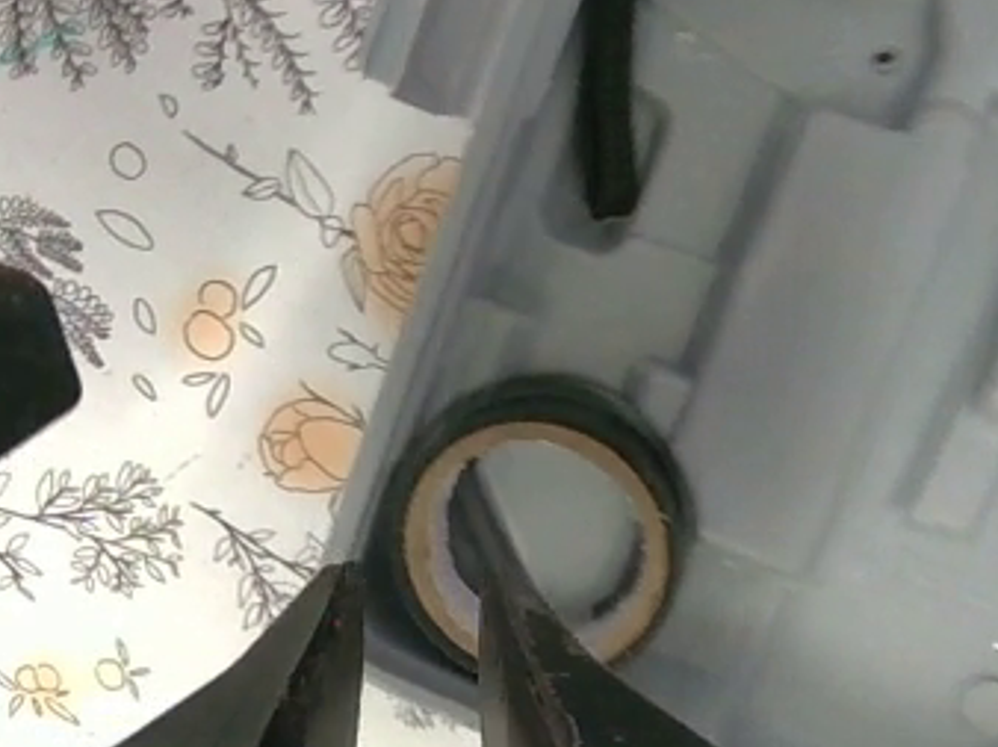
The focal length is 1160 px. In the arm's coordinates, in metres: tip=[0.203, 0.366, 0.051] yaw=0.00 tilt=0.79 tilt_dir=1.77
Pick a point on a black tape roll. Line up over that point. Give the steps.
Black tape roll: at (532, 509)
Going straight down, the gripper lands at: (449, 561)
Gap right in the picture ≈ 0.011 m
Gap up in the picture ≈ 0.006 m
Picture right, in the arm's axes = (cos(yaw), sin(yaw)) = (cos(0.00), sin(0.00)) = (1.000, 0.000)
Picture up, in the arm's axes = (-sin(yaw), cos(yaw)) = (0.000, 1.000)
Move = gap right × picture right + gap up × picture up = 0.011 × (1.000, 0.000) + 0.006 × (0.000, 1.000) = (0.011, 0.006) m
Target = tip + move = (0.203, 0.366) + (0.011, 0.006) = (0.214, 0.372) m
Distance to move = √(0.011² + 0.006²) = 0.013 m
Lined up before the move (within 0.02 m)? 0.013 < 0.02, so yes
